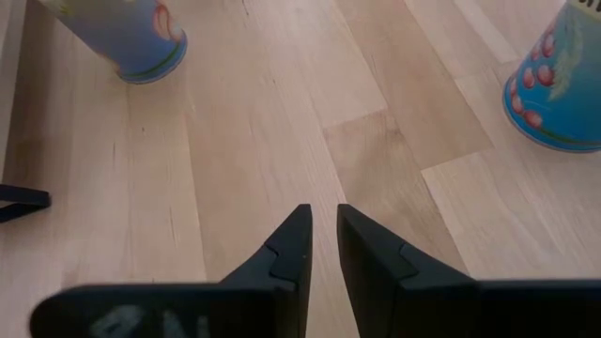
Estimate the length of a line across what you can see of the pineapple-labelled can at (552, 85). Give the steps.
Actual span ≈ 6.8 cm
Endpoints: (552, 22), (552, 146)
Apparent span = 146 − 22 = 124 px
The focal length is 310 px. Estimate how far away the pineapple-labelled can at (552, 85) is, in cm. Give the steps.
Depth = focal length × actual span / apparent span = 310 × 6.8 / 124 = 17.0 cm
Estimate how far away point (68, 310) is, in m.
0.033
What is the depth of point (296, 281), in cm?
5.7
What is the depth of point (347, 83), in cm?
21.8
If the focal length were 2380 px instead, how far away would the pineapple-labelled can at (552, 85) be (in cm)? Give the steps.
Depth = focal length × actual span / apparent span = 2380 × 6.8 / 124 = 130.5 cm
